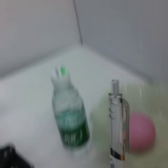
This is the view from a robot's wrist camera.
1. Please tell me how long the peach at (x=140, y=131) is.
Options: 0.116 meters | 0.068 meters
0.068 meters
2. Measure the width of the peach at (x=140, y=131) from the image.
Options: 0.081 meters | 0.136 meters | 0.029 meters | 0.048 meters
0.048 meters
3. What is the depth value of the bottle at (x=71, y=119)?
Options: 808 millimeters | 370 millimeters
370 millimeters
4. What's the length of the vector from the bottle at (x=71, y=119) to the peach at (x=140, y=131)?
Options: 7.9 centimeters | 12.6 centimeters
12.6 centimeters
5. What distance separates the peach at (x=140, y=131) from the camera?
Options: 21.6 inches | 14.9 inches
14.9 inches
